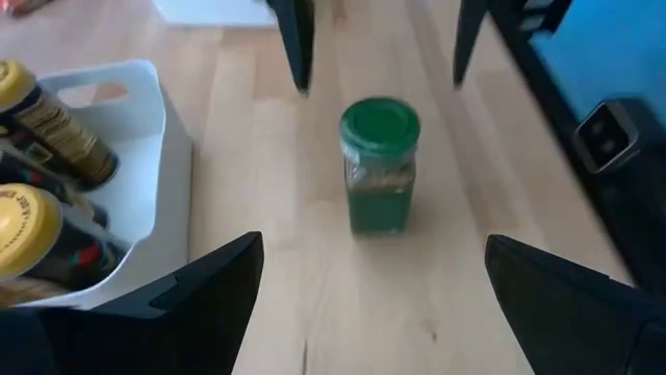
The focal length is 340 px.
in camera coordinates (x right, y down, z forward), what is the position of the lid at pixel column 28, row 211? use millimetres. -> (-152, 10, 165)
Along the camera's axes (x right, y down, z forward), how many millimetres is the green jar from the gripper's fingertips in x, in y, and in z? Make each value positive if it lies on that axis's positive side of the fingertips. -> (14, -54, 74)
